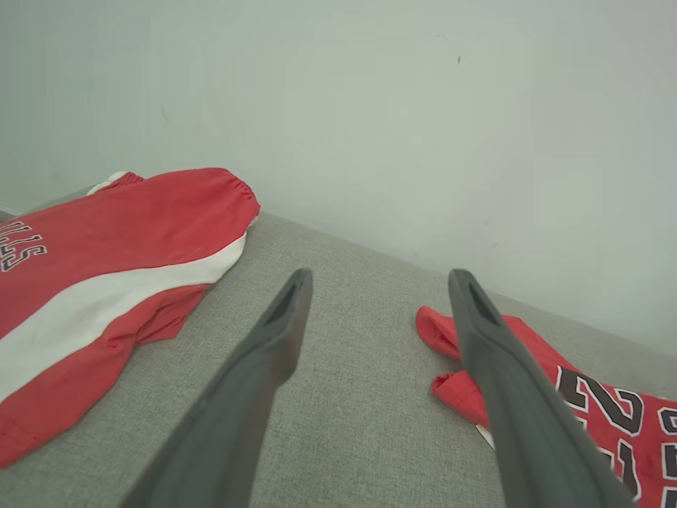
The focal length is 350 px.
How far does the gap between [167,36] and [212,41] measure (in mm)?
65

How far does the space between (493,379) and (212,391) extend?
5.6cm

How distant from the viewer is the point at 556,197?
1.658 ft

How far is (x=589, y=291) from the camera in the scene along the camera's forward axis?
57.4cm

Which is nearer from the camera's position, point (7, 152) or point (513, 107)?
point (513, 107)

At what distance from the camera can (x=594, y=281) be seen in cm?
56.3

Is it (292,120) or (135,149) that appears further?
(135,149)

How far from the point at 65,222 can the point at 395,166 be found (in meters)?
0.40

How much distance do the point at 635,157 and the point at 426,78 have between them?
1.100 ft

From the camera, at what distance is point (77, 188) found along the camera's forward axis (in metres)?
0.64

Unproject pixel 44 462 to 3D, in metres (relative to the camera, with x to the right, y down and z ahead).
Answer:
(-0.140, 0.099, 0.171)

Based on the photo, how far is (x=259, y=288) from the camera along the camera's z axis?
0.980 ft

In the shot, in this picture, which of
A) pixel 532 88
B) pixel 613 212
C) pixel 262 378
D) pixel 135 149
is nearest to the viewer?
pixel 262 378

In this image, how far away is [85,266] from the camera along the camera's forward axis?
0.751 ft

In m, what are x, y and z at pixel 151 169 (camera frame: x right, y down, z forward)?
(-0.309, -0.141, 0.595)

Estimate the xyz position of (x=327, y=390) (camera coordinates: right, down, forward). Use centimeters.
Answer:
(-0.7, 9.1, 23.5)

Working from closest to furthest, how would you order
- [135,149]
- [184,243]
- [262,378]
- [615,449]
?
1. [262,378]
2. [615,449]
3. [184,243]
4. [135,149]

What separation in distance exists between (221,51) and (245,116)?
90 mm

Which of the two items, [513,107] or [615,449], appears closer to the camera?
[615,449]

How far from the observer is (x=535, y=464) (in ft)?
0.17

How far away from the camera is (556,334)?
38.0 centimetres

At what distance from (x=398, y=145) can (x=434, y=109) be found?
0.236ft

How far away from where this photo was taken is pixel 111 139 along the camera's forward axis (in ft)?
1.90
